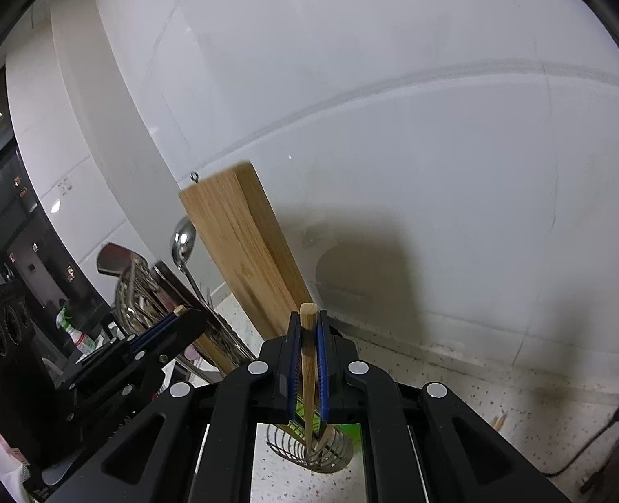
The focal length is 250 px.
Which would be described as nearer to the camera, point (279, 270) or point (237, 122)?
point (279, 270)

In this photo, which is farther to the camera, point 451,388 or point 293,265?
point 451,388

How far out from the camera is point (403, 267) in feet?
1.03

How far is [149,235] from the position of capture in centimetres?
68.4

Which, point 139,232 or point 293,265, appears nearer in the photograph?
point 293,265

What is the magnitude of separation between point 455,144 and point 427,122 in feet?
0.10

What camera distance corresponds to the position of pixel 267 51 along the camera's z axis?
219 mm

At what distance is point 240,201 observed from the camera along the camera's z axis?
17.2cm

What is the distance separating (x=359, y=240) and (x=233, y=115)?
0.876 ft

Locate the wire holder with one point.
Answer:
(319, 451)

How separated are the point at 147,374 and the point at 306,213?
318 mm

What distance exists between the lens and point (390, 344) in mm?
437

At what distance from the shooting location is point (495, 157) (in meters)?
0.15

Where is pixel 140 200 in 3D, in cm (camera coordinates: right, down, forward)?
(-52.4, -16.2, 64.3)

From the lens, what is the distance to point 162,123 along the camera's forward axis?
512mm

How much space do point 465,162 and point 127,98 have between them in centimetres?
88.9

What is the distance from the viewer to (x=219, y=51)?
25.4cm

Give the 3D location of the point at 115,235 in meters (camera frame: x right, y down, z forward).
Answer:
(-0.704, -0.065, 0.712)
